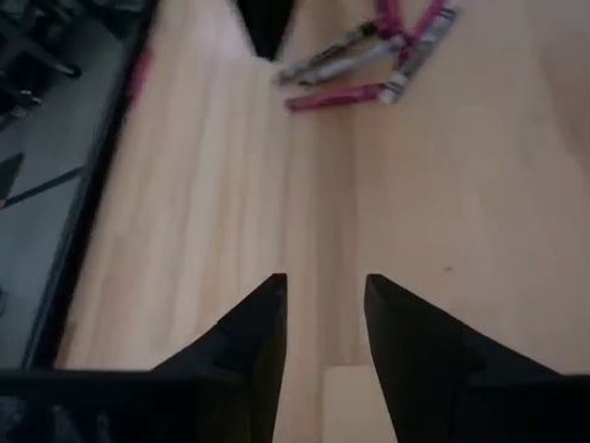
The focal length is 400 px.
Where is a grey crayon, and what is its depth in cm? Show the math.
Position in the image: (363, 32)
Endpoints: (275, 81), (376, 25)
Apparent span = √((376 − 275)² + (81 − 25)²) = 115 px
True span ≈ 8.8 cm
Depth = focal length × true span / apparent span = 400 × 8.8 / 115 = 30.6 cm
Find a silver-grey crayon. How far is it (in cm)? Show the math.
Position in the image: (391, 47)
Endpoints: (300, 83), (405, 40)
Apparent span = √((405 − 300)² + (83 − 40)²) = 113 px
True span ≈ 8.4 cm
Depth = focal length × true span / apparent span = 400 × 8.4 / 113 = 29.7 cm
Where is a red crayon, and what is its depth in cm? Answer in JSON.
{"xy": [363, 92], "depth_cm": 26.8}
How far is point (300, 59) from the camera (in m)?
0.328
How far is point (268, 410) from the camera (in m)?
0.075
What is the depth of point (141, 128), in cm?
42.1
